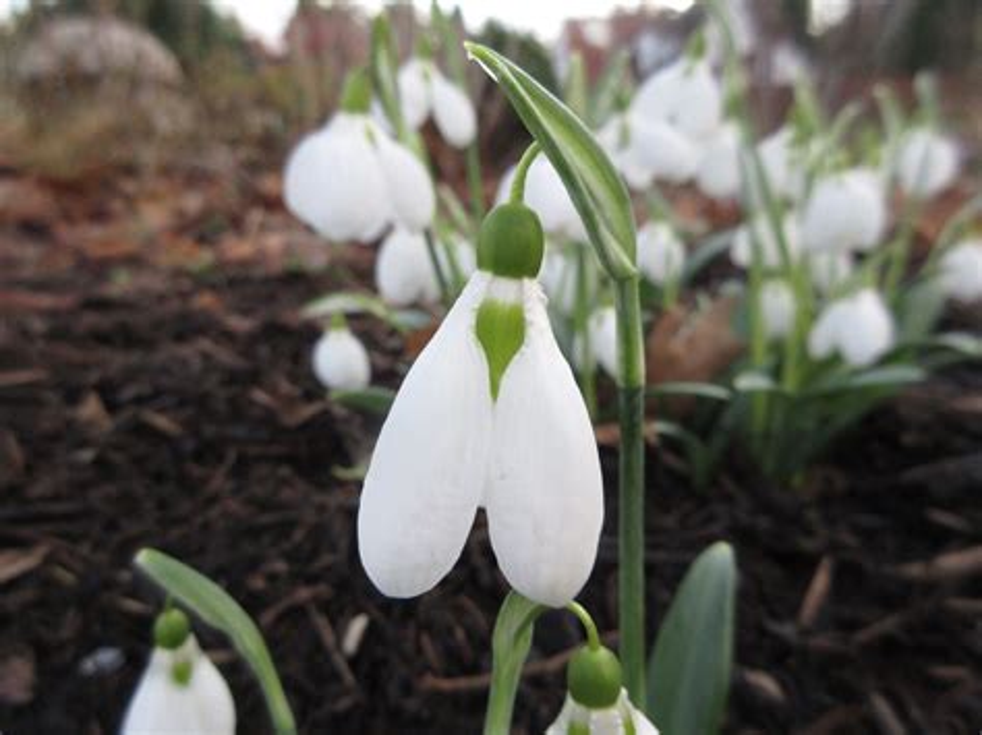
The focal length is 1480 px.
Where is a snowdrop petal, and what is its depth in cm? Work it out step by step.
Position in the image: (429, 458)
Opposite edges: (396, 595), (479, 272)
Size in pixels = √((479 - 396)² + (595 - 272)²) = 333 px
Real size ≈ 3.0 cm
Depth = focal length × real size / size in pixels = 1480 × 3.0 / 333 = 13.3 cm
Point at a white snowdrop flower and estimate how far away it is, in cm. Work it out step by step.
Position in the image: (487, 442)
Opposite edges: (425, 591), (516, 206)
Size in pixels = √((516 - 425)² + (591 - 206)²) = 396 px
Real size ≈ 3.6 cm
Depth = focal length × real size / size in pixels = 1480 × 3.6 / 396 = 13.5 cm
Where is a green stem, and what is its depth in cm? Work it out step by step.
Position in the image: (632, 483)
Opposite edges: (628, 280), (632, 698)
Size in pixels = √((632 - 628)² + (698 - 280)²) = 418 px
Real size ≈ 4.5 cm
Depth = focal length × real size / size in pixels = 1480 × 4.5 / 418 = 15.9 cm
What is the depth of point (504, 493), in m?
0.13
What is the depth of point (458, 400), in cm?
13.5
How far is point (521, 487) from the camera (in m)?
0.13
